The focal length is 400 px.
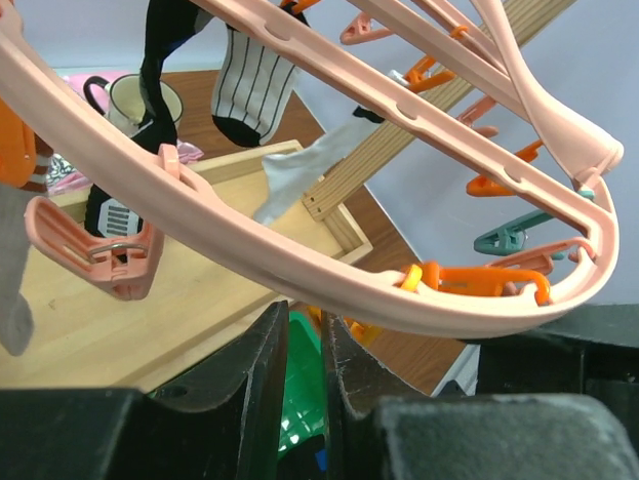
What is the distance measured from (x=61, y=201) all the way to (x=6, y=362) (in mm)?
170

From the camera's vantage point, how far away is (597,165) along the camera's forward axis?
226mm

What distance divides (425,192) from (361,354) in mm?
761

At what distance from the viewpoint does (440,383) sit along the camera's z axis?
0.68 m

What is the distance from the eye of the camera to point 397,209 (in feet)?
2.86

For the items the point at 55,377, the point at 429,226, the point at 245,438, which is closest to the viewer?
the point at 245,438

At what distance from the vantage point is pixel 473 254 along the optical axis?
79.3 cm

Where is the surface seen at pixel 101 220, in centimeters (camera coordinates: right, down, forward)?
(-24.4, -2.2, 44.7)

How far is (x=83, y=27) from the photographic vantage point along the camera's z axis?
22.72 inches

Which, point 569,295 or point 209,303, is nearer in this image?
point 569,295

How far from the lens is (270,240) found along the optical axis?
0.325 feet

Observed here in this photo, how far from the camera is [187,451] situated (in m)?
0.05

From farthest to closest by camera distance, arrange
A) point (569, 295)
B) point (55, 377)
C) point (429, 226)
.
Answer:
1. point (429, 226)
2. point (55, 377)
3. point (569, 295)

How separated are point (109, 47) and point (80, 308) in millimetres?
429

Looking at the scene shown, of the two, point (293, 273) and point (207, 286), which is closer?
point (293, 273)

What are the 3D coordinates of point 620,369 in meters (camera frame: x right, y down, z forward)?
(0.129, 0.056, 0.167)

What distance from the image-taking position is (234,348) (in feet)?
0.32

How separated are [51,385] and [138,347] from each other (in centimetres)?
8.7

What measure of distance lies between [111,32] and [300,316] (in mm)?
518

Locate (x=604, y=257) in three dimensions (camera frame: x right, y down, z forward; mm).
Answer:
(131, 8, 180)

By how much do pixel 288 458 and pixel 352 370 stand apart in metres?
0.44

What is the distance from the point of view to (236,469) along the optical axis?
0.06 metres

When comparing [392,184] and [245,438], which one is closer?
[245,438]
